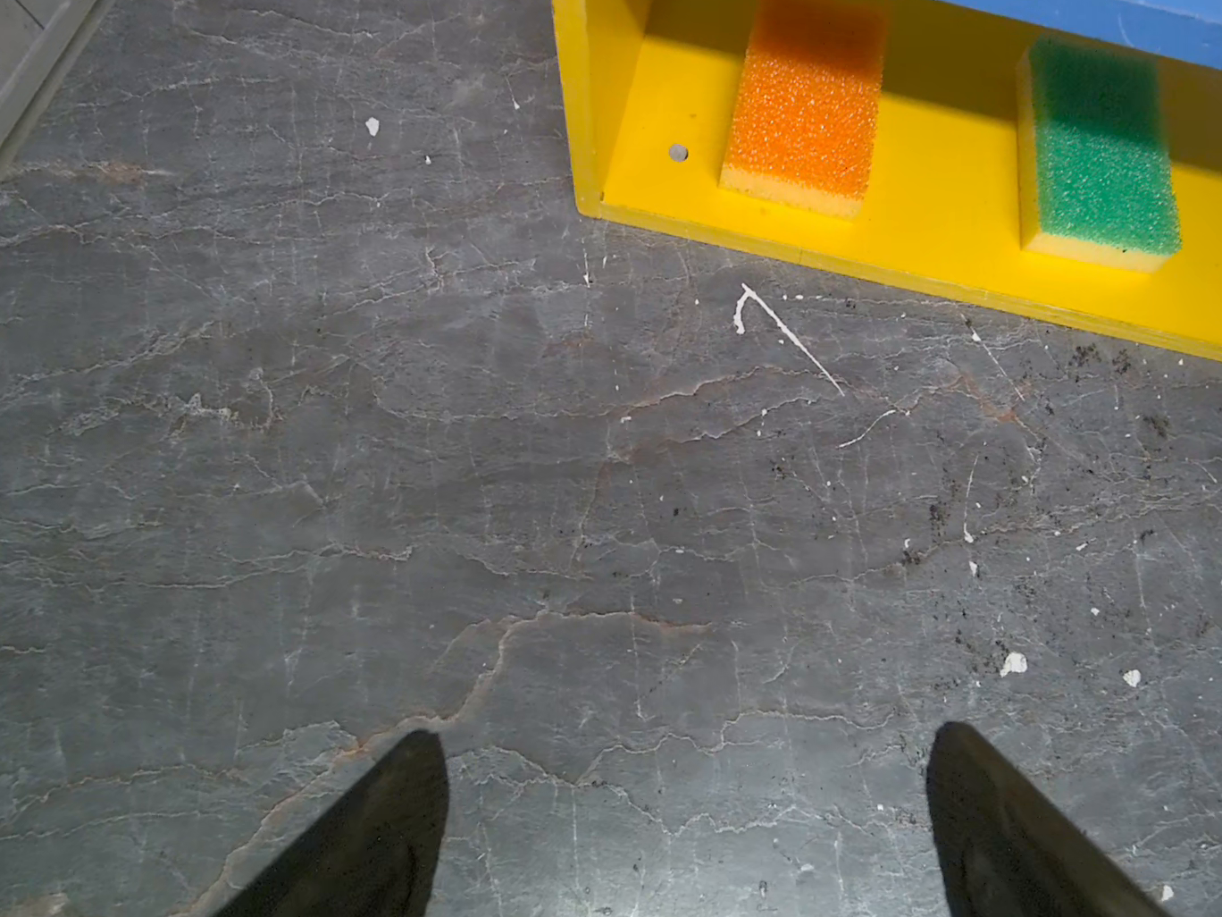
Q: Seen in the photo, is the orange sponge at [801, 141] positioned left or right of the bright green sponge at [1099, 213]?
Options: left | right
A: left
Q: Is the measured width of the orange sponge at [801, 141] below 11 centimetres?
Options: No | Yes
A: Yes
